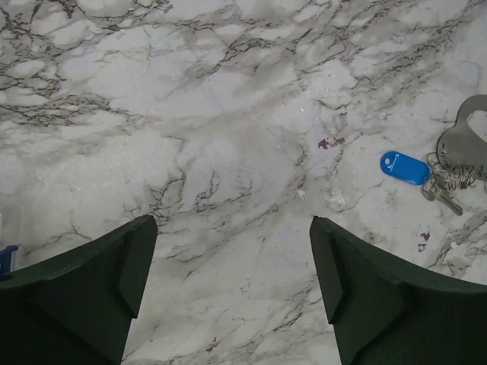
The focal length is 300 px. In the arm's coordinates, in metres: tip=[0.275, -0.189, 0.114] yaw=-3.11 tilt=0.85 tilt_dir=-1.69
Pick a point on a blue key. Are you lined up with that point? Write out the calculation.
Blue key: at (405, 168)
Spot straight below the gripper: (217, 204)
Error right in the image ≈ 0.170 m
Error up in the image ≈ 0.030 m
Image right, in the arm's axes = (cos(yaw), sin(yaw)) = (cos(-3.11), sin(-3.11)) = (-1.000, -0.032)
Image up, in the arm's axes = (-sin(yaw), cos(yaw)) = (0.032, -1.000)
Move = error right × image right + error up × image up = 0.170 × (-1.000, -0.032) + 0.030 × (0.032, -1.000) = (-0.169, -0.035) m
Goal = tip + move = (0.275, -0.189) + (-0.169, -0.035) = (0.106, -0.224) m
Distance to move = √((-0.169)² + (-0.035)²) = 0.173 m
Lined up (within 0.02 m)? 0.173 ≥ 0.02, so no
